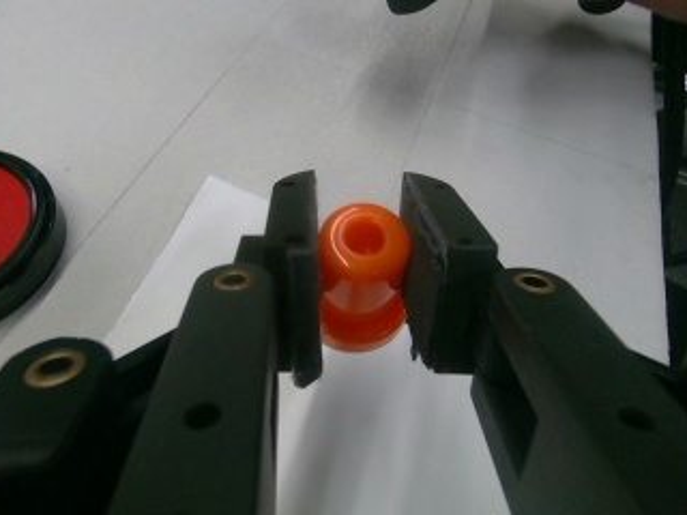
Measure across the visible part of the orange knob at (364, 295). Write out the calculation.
True size ≈ 3.2 cm
Opposite edges: (364, 204), (364, 350)
Apparent size = 350 - 204 = 146 px
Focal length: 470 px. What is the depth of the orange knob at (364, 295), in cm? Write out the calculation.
Distance = focal length · true size / apparent size = 470 · 3.2 / 146 = 10.3 cm
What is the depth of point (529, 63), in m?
0.245
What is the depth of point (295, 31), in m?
0.238
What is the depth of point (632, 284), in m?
0.175
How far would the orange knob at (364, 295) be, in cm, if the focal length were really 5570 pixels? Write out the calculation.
Distance = focal length · true size / apparent size = 5570 · 3.2 / 146 = 122.1 cm
